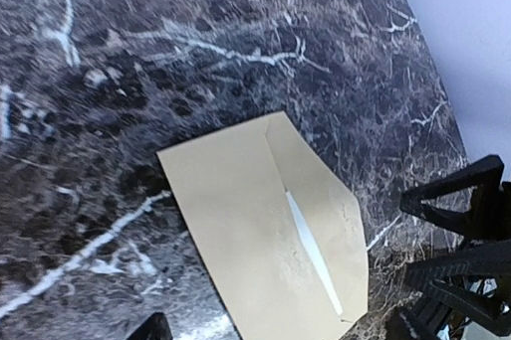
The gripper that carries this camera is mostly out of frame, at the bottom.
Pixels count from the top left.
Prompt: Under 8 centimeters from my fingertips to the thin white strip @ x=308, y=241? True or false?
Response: False.

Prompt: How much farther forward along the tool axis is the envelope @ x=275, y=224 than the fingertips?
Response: About 15.7 centimeters.

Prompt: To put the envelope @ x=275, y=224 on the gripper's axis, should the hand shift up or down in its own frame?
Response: Down.

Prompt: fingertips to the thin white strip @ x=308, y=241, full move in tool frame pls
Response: Right by 2.7 centimeters, down by 10.0 centimeters, forward by 16.5 centimeters.

